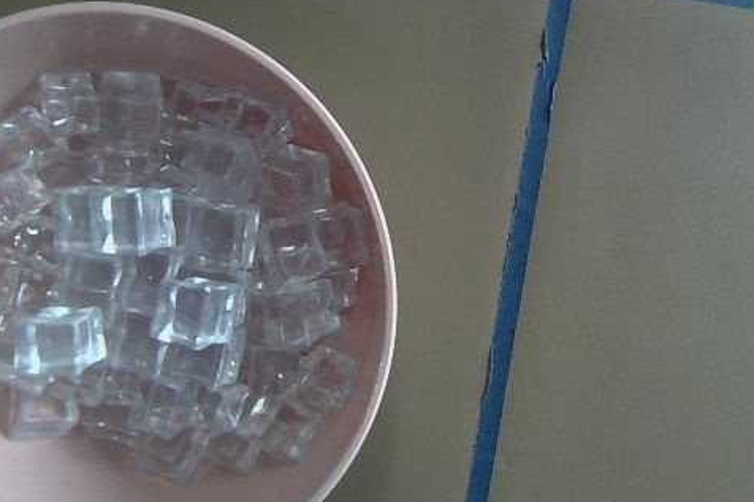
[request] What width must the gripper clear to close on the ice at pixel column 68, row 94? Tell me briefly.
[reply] Width-wise, the ice at pixel column 68, row 94 comes in at 0.023 m.
